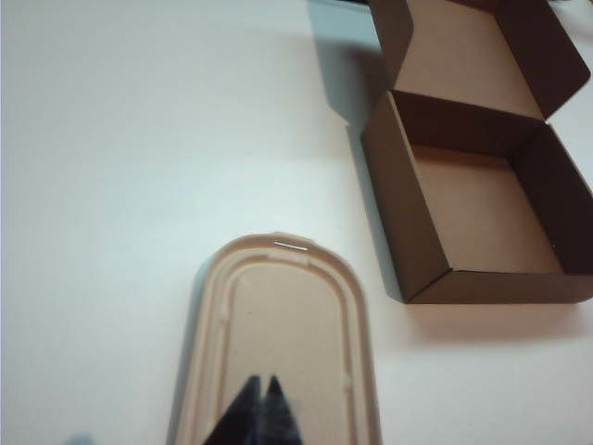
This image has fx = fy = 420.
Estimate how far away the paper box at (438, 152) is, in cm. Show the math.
True size ≈ 21.8 cm
Endpoints: (364, 152), (567, 152)
Apparent size = 567 - 364 = 203 px
Distance = focal length · true size / apparent size = 420 · 21.8 / 203 = 45.1 cm
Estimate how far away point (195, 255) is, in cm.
30.2
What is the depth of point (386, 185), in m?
0.375
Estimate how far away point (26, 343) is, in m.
0.238
